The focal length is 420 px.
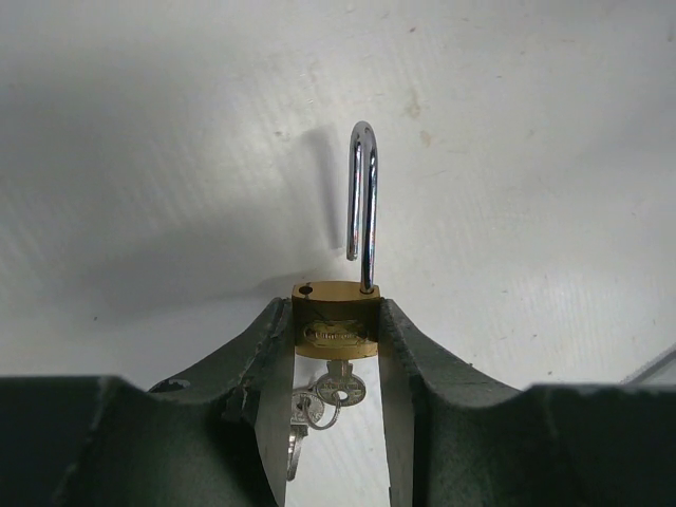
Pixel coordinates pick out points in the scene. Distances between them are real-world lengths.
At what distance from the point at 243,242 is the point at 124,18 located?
0.078m

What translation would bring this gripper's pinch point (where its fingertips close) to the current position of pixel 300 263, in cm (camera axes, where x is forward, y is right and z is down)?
(1.1, -1.5, -1.6)

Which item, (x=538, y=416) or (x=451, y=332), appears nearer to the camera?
(x=538, y=416)

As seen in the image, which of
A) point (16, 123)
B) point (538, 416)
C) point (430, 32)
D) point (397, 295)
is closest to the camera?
point (538, 416)

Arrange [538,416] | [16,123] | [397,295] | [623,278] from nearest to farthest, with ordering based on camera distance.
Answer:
[538,416] < [16,123] < [397,295] < [623,278]

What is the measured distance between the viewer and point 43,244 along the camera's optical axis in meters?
0.129

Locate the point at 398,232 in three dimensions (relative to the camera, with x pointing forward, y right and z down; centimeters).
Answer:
(17.3, 2.5, -1.0)

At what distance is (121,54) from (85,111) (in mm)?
21

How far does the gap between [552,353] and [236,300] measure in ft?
0.573

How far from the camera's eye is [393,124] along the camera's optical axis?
161 mm

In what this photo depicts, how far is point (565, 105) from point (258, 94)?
14.1 cm

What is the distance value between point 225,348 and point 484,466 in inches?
2.87

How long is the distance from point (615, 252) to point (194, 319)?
0.715ft

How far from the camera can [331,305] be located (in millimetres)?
134

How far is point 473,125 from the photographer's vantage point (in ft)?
0.570

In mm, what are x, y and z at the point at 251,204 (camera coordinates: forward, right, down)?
(149, -31, -19)

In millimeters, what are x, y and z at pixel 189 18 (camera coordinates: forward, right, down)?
(128, -47, -75)

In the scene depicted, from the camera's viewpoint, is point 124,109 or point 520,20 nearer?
point 124,109

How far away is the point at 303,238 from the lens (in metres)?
0.159

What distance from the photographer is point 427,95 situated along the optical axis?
16.3cm

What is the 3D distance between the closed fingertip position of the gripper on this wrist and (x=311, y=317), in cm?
1.7

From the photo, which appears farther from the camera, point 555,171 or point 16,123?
point 555,171

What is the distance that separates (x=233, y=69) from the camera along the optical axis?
13.6 cm

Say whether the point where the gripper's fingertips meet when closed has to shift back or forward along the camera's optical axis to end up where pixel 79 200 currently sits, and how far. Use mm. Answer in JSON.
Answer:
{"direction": "back", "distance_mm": 20}

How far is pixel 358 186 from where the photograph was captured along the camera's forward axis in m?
0.135

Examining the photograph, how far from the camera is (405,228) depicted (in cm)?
17.4

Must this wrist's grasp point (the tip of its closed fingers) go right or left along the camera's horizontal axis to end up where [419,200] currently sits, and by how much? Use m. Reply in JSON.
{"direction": "right", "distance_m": 0.034}
